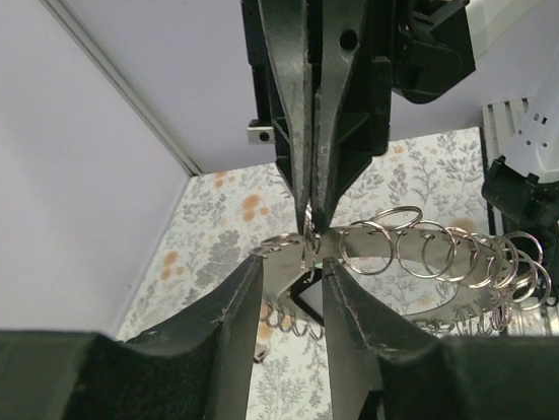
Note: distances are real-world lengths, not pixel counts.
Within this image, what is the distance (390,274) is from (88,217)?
607mm

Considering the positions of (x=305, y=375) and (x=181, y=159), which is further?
(x=181, y=159)

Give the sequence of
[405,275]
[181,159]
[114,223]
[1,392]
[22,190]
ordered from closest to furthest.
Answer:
[1,392] < [405,275] < [22,190] < [114,223] < [181,159]

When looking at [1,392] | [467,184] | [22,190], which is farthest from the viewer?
[22,190]

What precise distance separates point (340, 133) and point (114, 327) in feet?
2.652

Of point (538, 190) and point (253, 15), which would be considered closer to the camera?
point (253, 15)

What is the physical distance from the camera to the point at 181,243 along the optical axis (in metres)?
0.913

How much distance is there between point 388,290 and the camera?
1.990 feet

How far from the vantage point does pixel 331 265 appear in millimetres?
133

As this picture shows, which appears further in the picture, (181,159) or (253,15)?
(181,159)

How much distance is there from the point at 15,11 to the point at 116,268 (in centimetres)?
51.9

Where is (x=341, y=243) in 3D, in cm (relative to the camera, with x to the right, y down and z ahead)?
(2.9, 1.6, 18.3)

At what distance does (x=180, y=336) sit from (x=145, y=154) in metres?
0.964

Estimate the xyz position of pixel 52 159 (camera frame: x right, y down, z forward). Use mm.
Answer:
(-433, -96, 767)

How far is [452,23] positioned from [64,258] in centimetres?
76.0

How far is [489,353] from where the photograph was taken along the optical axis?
0.033 metres

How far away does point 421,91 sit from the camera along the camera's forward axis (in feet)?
0.930

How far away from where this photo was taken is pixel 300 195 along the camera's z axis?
0.489 ft

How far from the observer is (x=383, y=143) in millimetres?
208

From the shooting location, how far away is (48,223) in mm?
746

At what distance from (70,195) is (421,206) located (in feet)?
2.199

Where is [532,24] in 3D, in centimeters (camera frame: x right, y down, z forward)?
(41.8, -30.7, 63.2)

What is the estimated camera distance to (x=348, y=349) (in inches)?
2.96
